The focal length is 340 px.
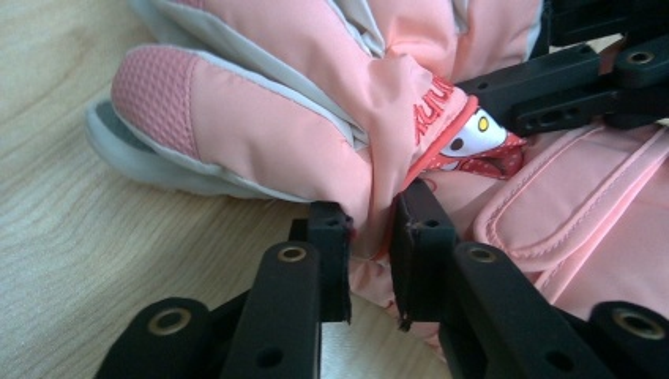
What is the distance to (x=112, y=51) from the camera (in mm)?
118

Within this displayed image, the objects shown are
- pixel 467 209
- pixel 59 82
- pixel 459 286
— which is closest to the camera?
pixel 459 286

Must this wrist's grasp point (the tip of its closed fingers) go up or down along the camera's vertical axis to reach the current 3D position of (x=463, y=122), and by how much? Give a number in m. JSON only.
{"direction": "up", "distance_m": 0.023}

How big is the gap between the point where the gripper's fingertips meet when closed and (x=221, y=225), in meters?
0.048

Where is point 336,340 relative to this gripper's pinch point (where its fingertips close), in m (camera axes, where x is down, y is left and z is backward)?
(0.044, 0.009, -0.004)

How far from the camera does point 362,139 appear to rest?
0.081 metres

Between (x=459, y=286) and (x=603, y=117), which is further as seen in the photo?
(x=603, y=117)

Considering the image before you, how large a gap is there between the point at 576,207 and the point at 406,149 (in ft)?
0.159

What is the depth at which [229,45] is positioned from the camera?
0.076 meters

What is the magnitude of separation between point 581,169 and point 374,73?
6.2 cm

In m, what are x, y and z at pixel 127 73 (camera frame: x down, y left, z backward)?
(-0.025, 0.044, -0.072)

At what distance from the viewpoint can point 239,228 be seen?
0.382ft

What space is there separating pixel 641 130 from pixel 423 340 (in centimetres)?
9.5

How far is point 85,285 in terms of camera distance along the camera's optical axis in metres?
0.095

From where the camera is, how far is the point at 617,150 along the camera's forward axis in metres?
0.091

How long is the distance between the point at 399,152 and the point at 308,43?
0.103 feet

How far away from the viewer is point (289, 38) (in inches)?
2.92

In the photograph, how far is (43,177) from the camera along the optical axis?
0.326 ft

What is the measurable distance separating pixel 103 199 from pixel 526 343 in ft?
0.372

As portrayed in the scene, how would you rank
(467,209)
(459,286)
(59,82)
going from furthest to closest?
(59,82) > (467,209) > (459,286)

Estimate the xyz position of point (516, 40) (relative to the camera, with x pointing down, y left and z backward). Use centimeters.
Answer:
(-4.5, -5.4, -10.2)

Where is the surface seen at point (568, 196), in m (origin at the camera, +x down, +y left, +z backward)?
(0.002, -0.060, -0.087)

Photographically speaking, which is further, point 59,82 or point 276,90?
point 59,82

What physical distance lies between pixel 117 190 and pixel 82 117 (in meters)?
0.027

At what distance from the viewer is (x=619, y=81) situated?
0.087 meters

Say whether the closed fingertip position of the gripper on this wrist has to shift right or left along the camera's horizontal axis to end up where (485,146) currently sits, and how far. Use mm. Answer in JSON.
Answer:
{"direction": "right", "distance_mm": 29}

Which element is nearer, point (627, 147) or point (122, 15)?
point (627, 147)
